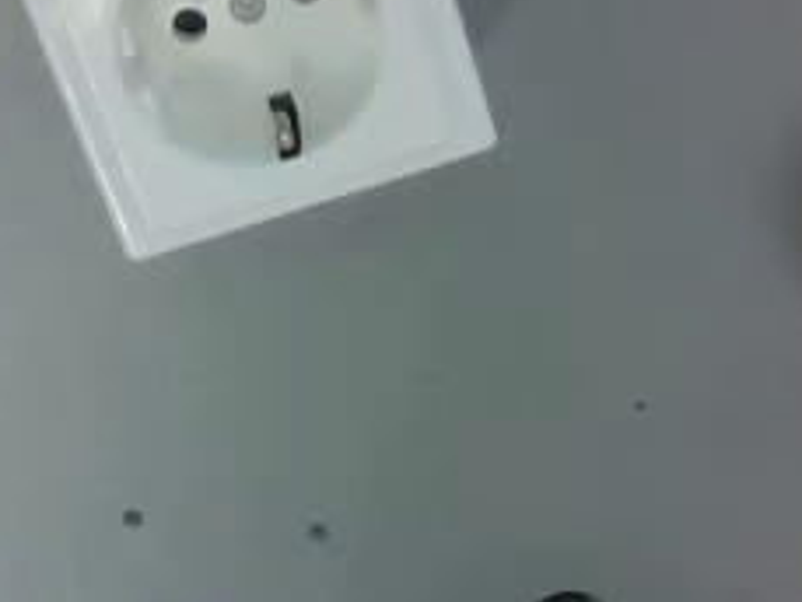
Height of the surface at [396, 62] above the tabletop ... 5.0 cm.
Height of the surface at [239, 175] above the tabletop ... 5.0 cm.
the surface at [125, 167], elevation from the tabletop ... 5.0 cm.
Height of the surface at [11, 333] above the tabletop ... 0.0 cm.
